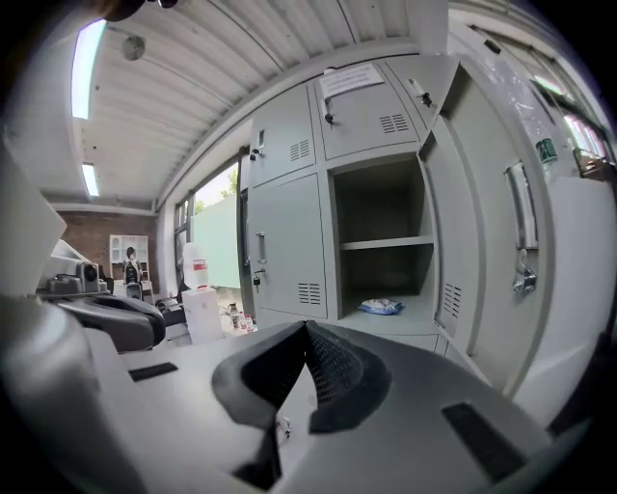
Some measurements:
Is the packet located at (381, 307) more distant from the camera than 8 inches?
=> Yep
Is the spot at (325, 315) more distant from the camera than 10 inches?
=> Yep
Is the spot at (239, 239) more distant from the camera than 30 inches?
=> Yep
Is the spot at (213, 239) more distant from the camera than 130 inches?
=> Nope
